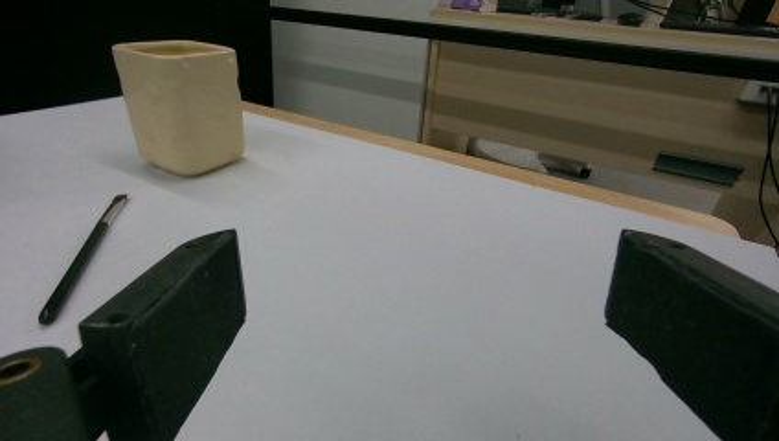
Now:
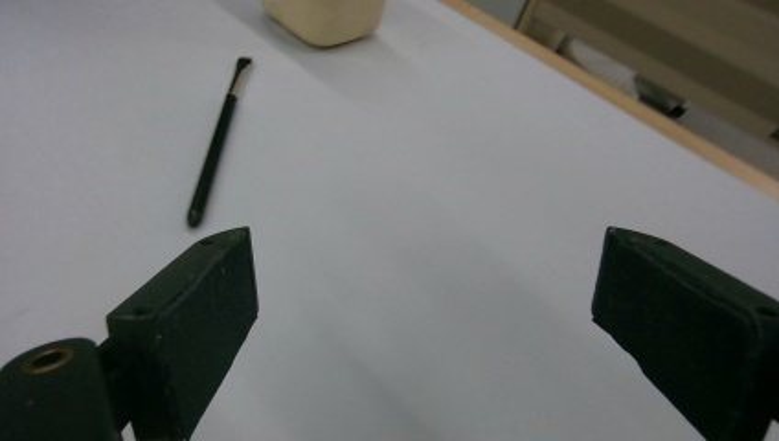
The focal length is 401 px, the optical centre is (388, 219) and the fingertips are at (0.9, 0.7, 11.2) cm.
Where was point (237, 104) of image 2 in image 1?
[108, 228]
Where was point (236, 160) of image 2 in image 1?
[99, 268]
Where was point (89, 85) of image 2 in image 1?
out of view
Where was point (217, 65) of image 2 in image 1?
[93, 203]
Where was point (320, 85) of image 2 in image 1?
[189, 201]
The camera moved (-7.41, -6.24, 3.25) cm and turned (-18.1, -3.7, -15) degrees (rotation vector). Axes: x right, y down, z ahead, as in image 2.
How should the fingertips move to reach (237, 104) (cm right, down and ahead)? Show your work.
Match in image 1: (108, 228)
Lens distortion: small
Corrected for the turn = (108, 228) rotated by (18.1, 3.7, 15) degrees = (150, 28)
Disparity in x = 150 - 237 = -87 px
Pixels from centre = 150 - 388 = -238 px
Depth = (focal length · move right - pixels from centre · move ahead) / disparity = (401 · (-7.41) - (-238) · 3.25) / (-87) = (-2971.41 - (-773.5)) / (-87) = -2197.91 / (-87) = 25.3 cm
Right of the camera = (x - centre x) · depth / focal length = (237 - 388) · 25.3 / 401 = -9.5 cm
Down from the camera = (y - centre y) · depth / focal length = (104 - 219) · 25.3 / 401 = -7.3 cm
From the fingertips = (right, down, depth) - fingertips = (-9.5, -7.3, 25.3) - (0.9, 0.7, 11.2) = (-10.4, -8.0, 14.1) cm
Is that point where the fingertips would close? no
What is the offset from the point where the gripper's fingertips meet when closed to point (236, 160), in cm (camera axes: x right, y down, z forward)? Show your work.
Match in image 1: (99, 268)
Lens distortion: small
Corrected for the turn = (99, 268) rotated by (18.1, 3.7, 15) degrees = (140, 68)
Disparity in x = 140 - 236 = -96 px
Pixels from centre = 140 - 388 = -248 px
Depth = (focal length · move right - pixels from centre · move ahead) / disparity = (401 · (-7.41) - (-248) · 3.25) / (-96) = (-2971.41 - (-806)) / (-96) = -2165.41 / (-96) = 22.6 cm
Right of the camera = (x - centre x) · depth / focal length = (236 - 388) · 22.6 / 401 = -8.6 cm
Down from the camera = (y - centre y) · depth / focal length = (160 - 219) · 22.6 / 401 = -3.3 cm
From the fingertips = (right, down, depth) - fingertips = (-8.6, -3.3, 22.6) - (0.9, 0.7, 11.2) = (-9.5, -4.0, 11.4) cm
Is that point where the fingertips would close? no
